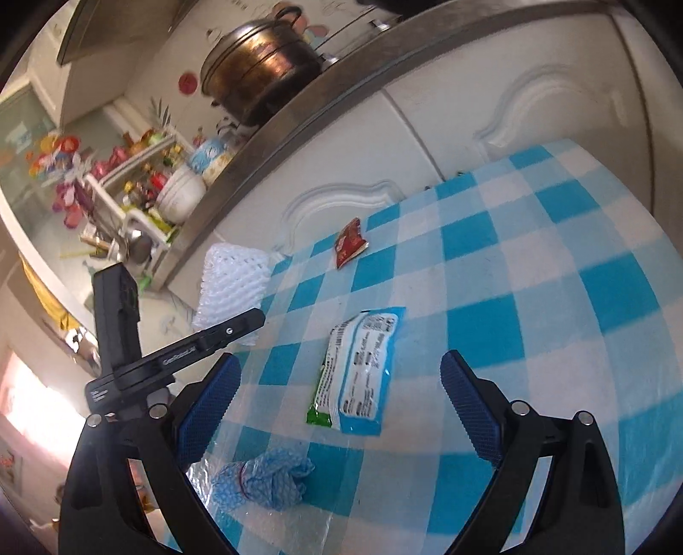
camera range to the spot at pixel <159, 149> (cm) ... 63.3
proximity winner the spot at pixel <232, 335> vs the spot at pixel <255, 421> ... spot at pixel <232, 335>
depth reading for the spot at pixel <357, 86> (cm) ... 24.4
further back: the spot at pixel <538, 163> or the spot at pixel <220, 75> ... spot at pixel <220, 75>
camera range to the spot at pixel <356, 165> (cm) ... 34.4
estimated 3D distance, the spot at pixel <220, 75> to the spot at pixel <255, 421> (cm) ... 60.9
